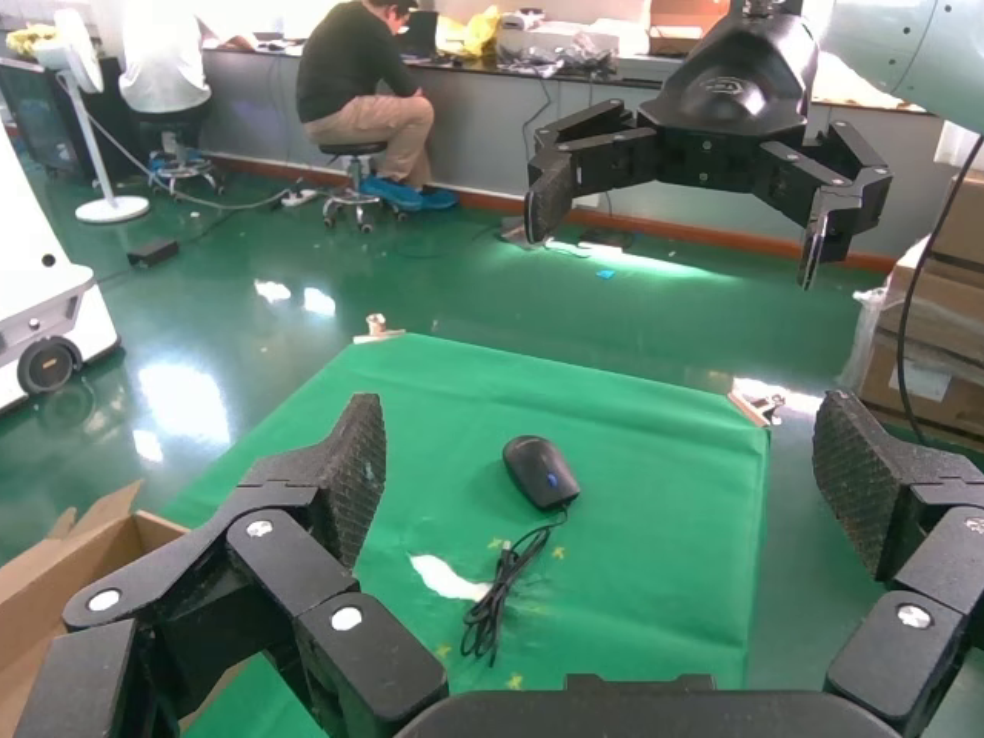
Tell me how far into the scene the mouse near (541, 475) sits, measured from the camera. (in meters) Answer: roughly 0.787 meters
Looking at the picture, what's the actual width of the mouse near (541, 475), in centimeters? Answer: roughly 6.5 centimeters
